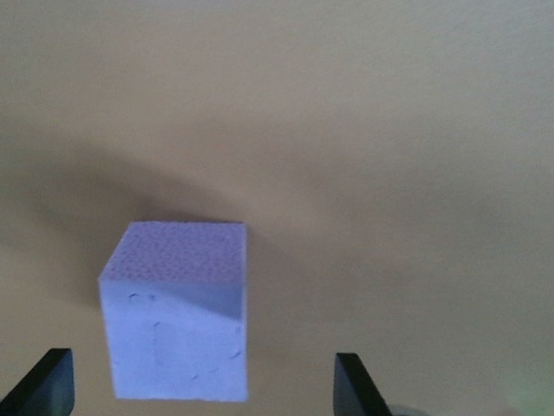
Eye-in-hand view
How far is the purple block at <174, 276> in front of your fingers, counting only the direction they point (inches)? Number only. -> 0.5
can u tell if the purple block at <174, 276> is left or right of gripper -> left
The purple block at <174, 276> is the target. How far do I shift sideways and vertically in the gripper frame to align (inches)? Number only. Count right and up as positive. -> [-0.5, 1.3]
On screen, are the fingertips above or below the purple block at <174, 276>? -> below
